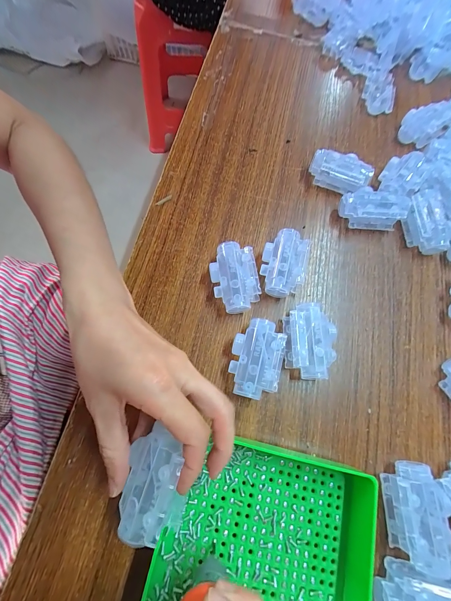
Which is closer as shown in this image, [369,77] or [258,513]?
[258,513]

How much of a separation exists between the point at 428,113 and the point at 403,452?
39.8cm

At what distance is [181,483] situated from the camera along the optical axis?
166mm

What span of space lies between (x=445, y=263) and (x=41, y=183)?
1.353 ft

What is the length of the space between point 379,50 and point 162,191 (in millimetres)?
367

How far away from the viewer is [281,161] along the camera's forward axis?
1.066 ft

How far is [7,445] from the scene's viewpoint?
0.319 meters

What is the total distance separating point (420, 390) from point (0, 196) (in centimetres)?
147.6

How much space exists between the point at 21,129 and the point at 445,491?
0.479m

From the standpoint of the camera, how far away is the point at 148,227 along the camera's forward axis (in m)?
0.292

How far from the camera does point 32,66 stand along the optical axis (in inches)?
48.36

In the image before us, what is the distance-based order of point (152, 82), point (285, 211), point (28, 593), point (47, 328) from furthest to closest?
point (152, 82) → point (47, 328) → point (285, 211) → point (28, 593)

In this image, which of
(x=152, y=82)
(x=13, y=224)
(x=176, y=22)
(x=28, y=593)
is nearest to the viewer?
(x=28, y=593)

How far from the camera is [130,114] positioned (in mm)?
1096

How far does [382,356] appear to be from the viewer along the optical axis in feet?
0.854

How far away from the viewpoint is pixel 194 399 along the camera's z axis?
0.573 feet

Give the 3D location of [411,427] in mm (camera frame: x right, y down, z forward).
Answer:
(172, 118, 242)

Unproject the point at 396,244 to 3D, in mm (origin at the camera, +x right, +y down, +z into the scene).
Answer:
(193, -63, 295)

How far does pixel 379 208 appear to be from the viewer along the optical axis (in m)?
0.279

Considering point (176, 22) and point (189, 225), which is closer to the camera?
point (189, 225)

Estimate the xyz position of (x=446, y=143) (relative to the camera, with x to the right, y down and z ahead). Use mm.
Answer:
(263, -186, 311)

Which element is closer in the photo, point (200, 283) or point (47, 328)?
point (200, 283)

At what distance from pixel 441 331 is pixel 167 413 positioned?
28.4cm
